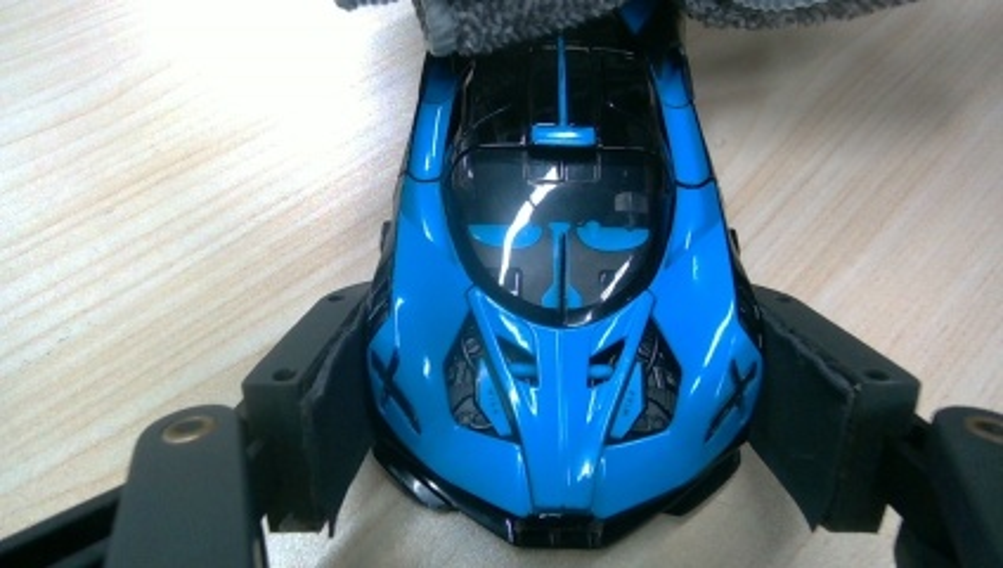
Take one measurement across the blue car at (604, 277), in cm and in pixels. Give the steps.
True size ~ 6.0 cm
Edges: (367, 340), (733, 244)
Size in pixels = sqrt((733 - 367)**2 + (340 - 244)**2) = 378 px
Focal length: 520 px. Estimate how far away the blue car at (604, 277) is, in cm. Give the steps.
Depth = focal length * true size / size in pixels = 520 * 6.0 / 378 = 8.3 cm
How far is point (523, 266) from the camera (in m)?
0.081
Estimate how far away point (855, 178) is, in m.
0.134
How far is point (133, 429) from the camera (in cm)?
10.2
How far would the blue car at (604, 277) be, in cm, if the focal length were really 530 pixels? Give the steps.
Depth = focal length * true size / size in pixels = 530 * 6.0 / 378 = 8.4 cm
